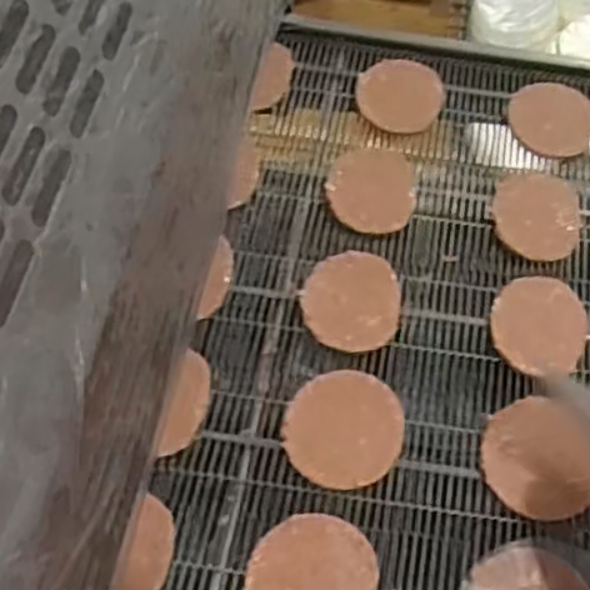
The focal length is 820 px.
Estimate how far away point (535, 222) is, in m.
0.73
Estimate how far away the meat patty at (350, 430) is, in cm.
62.8
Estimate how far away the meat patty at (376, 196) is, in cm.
74.2
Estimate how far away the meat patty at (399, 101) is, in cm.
79.8
